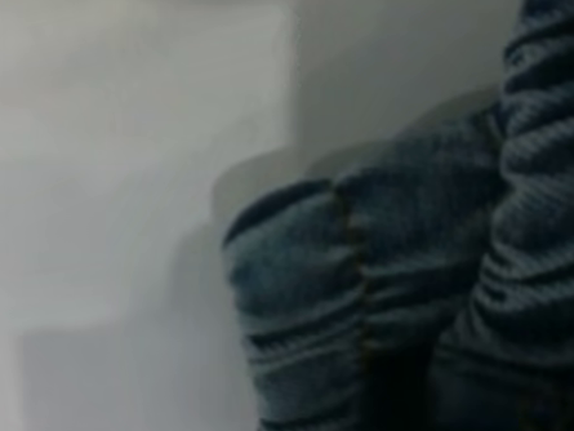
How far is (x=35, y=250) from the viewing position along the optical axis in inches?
4.78

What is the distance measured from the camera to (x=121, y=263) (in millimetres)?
123

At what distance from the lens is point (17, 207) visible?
12.0 centimetres

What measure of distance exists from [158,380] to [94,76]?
49mm

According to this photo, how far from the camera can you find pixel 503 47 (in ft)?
0.390

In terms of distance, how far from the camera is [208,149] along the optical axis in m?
0.119

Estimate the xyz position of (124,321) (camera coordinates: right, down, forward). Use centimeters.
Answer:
(-2.6, 1.7, 12.5)

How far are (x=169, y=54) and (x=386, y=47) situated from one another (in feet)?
0.104

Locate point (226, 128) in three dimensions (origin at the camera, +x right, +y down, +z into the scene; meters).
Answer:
(-0.009, -0.013, 0.118)

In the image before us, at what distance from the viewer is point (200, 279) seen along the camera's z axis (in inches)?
4.89

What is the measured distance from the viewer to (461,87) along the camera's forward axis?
4.77 inches

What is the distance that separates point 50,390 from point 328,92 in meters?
0.066

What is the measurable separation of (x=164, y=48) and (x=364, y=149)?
0.033 m

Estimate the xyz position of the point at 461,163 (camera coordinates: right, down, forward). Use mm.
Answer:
(25, -8, 116)

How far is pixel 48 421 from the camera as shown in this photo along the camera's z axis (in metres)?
0.131

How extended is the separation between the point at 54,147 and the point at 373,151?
1.89 inches

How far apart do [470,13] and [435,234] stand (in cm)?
3.3

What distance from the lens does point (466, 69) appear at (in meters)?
0.120
